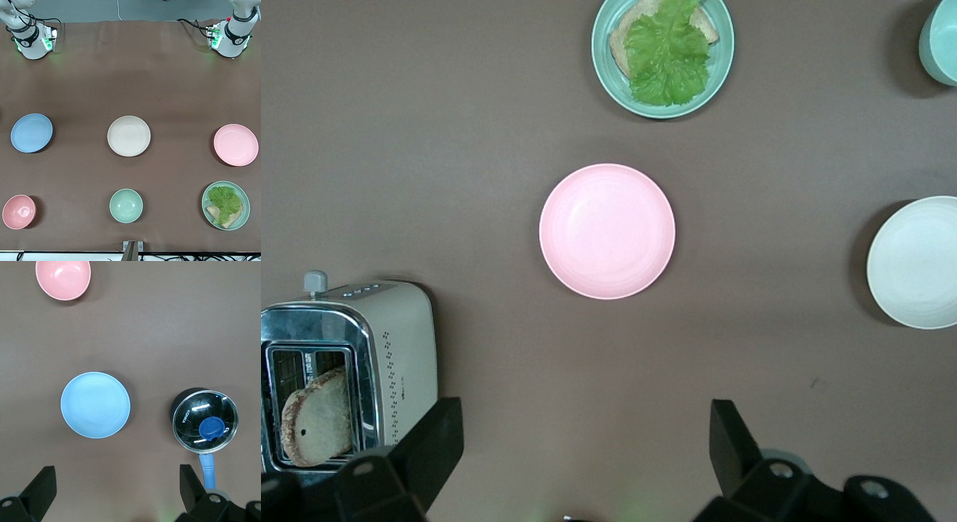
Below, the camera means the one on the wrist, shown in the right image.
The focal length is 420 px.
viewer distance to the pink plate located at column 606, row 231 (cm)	63.9
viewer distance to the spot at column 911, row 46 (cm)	59.9
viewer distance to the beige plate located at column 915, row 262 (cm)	61.8
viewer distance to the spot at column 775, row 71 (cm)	60.7
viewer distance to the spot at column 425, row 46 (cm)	61.3
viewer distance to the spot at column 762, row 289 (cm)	64.9
